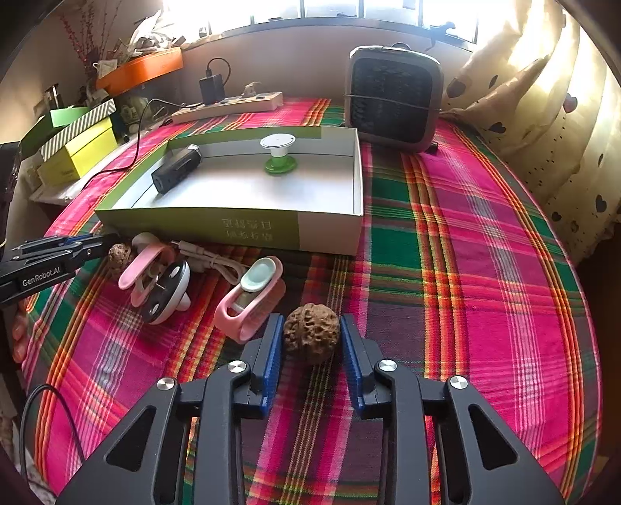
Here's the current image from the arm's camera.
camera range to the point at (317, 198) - 0.20 m
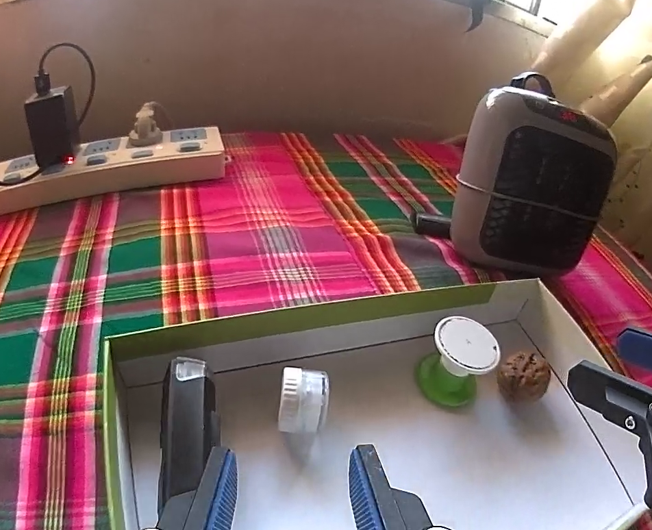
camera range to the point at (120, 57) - 0.42 m
